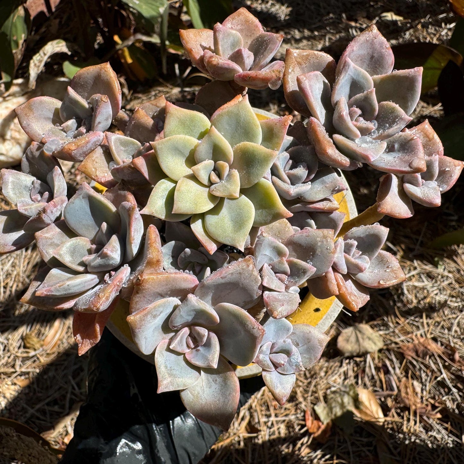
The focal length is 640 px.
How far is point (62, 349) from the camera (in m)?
0.505
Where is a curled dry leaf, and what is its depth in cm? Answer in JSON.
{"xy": [359, 340], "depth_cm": 49.9}
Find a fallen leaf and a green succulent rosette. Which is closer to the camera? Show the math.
Fallen leaf: at (43, 58), depth ≈ 52.4 cm
Green succulent rosette: at (215, 172), depth ≈ 30.8 cm
Compare the depths: 30.8 < 52.4
Answer: green succulent rosette
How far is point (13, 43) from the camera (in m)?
0.520
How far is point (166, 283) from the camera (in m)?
0.290
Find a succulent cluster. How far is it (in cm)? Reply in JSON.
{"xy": [236, 51], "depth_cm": 32.1}
